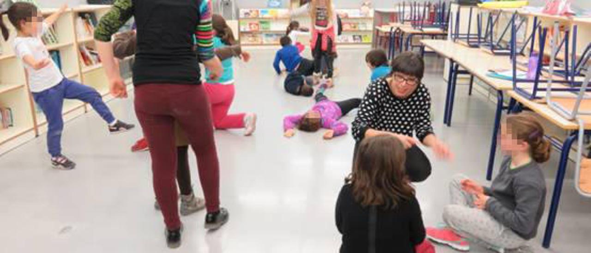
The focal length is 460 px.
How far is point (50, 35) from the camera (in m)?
4.58
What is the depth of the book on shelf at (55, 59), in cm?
469.5
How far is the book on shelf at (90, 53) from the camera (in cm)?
523.8
